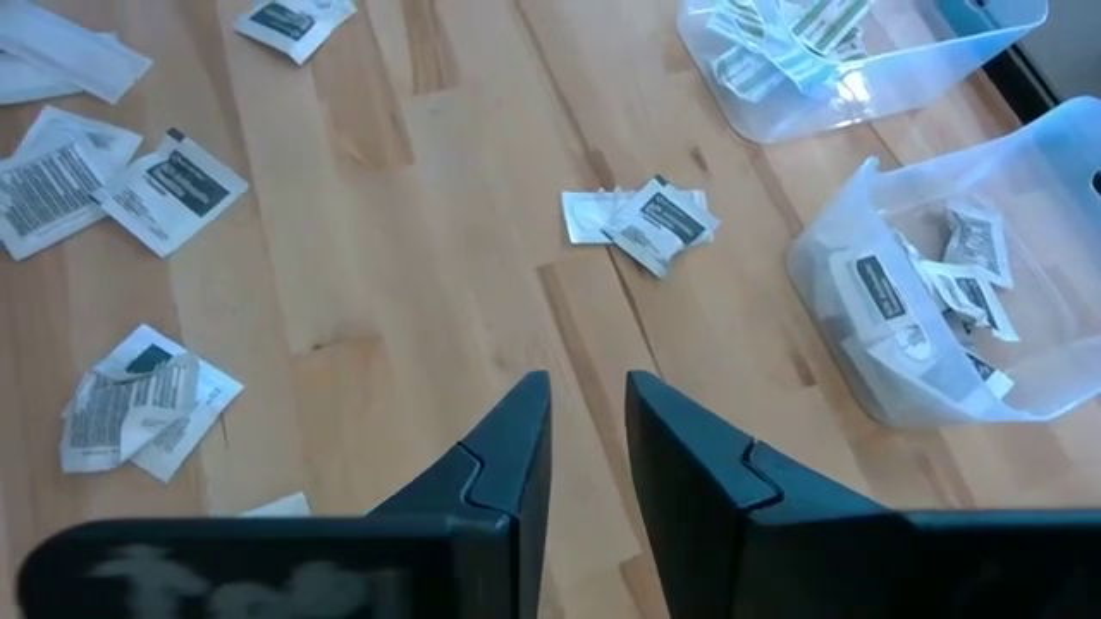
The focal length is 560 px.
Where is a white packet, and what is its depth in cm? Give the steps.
Location: (169, 195)
Opposite edges: (127, 229), (213, 157)
Size in pixels = √((213 − 127)² + (229 − 157)²) = 112 px
Actual size ≈ 5.5 cm
Distance from the camera = focal length × actual size ÷ size in pixels = 560 × 5.5 ÷ 112 = 27.5 cm
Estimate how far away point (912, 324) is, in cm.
26.4
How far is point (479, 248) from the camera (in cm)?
30.9
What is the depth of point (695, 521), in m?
0.074
